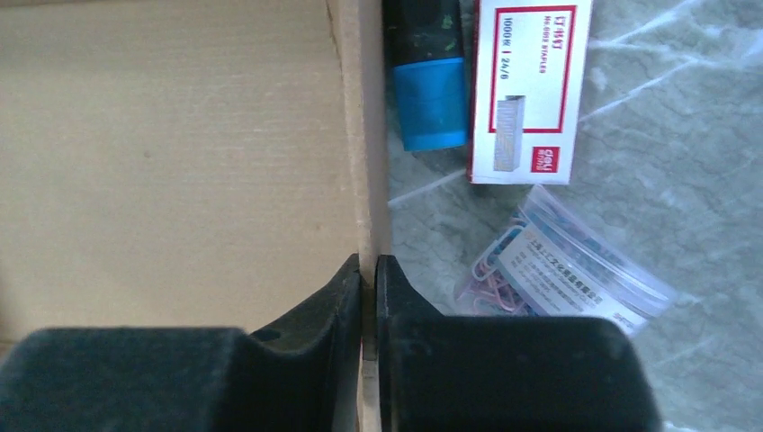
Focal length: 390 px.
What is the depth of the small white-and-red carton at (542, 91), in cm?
14.0
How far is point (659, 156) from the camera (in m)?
0.156
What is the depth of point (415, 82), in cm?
14.5
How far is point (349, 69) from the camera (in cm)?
11.1
